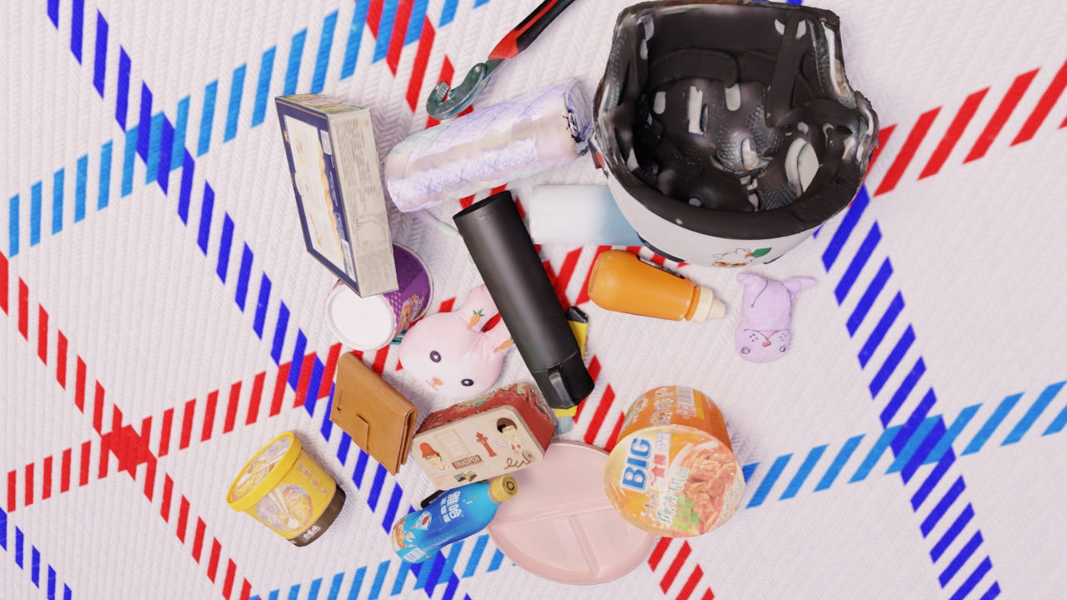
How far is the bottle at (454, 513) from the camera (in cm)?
97.9
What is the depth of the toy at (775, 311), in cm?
82.3
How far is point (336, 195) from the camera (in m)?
0.76
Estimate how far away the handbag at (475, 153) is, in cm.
74.9
